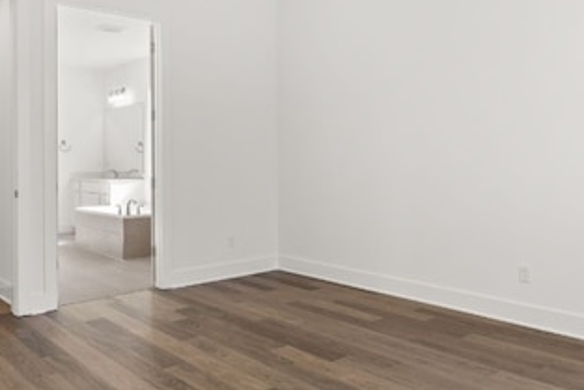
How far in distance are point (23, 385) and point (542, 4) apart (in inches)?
159

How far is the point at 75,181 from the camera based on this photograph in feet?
30.7

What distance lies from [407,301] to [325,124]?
6.11 feet

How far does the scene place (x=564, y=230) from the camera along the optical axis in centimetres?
380

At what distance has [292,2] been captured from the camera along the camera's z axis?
5636mm

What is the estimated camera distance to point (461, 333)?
3.84 m

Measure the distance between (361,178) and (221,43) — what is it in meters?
1.91

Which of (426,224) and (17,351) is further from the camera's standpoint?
(426,224)

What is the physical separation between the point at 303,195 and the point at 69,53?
5091 mm

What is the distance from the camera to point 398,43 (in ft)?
15.6

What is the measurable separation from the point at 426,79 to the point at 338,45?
106cm

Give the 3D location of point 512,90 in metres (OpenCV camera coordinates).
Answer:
(1.61, -0.78, 4.02)

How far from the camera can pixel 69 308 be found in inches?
172

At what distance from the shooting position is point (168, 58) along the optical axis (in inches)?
195

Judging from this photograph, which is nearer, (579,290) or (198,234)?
(579,290)

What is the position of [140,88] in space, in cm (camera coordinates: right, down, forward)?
(-254, -180, 902)

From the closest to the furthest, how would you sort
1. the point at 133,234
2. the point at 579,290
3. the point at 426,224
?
the point at 579,290 → the point at 426,224 → the point at 133,234

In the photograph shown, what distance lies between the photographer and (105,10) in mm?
4521

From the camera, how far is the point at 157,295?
4.79 meters

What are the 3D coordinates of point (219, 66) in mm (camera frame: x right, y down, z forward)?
(-725, -1285, 5337)

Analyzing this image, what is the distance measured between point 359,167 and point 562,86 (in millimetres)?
1896

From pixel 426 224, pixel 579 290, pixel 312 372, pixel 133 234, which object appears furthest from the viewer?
pixel 133 234

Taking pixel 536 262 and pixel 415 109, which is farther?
pixel 415 109
